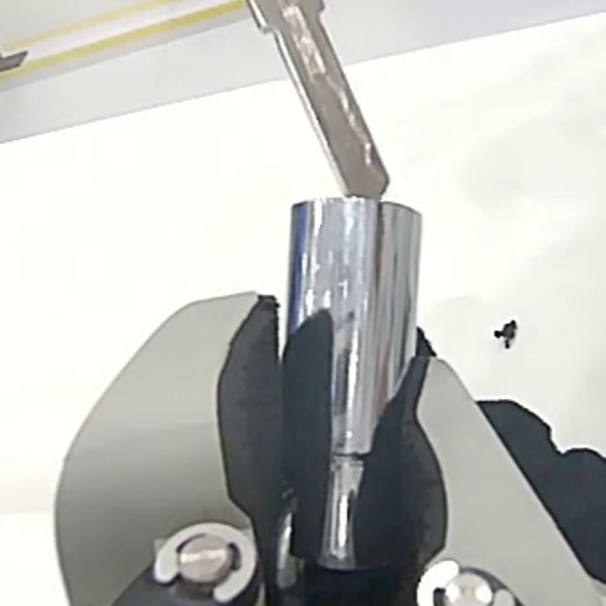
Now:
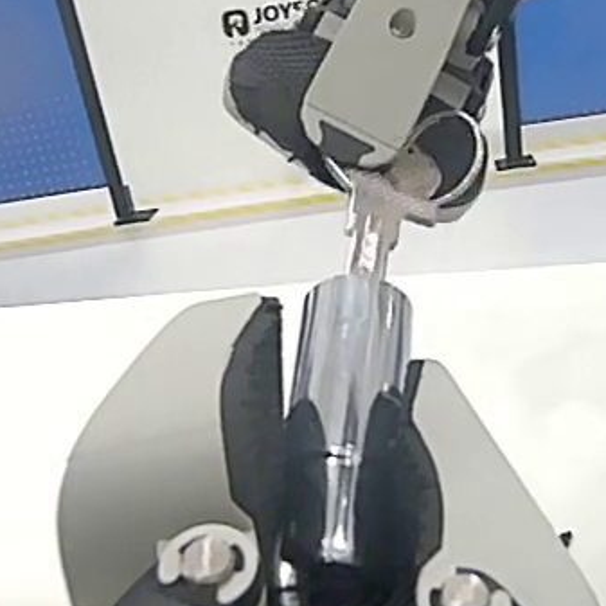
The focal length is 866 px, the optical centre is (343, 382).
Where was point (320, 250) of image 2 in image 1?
[217, 64]
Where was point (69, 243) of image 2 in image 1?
out of view
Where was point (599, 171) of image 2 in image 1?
out of view
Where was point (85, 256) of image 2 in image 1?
out of view
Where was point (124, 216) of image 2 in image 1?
out of view
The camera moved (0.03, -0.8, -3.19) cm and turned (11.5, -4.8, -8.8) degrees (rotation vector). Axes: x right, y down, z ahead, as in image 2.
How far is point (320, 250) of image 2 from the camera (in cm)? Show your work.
In image 1: (217, 64)
Lens distortion: small
Without the rotation = (217, 64) rotated by (-11.5, 4.8, 8.8) degrees = (329, 242)
Parallax in x = 329 − 320 = 9 px, too small to triangulate
Estimated depth ≈ 258.7 cm
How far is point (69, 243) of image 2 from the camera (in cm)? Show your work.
In image 1: out of view, so can't triangulate
Estimated depth ≈ 315.2 cm
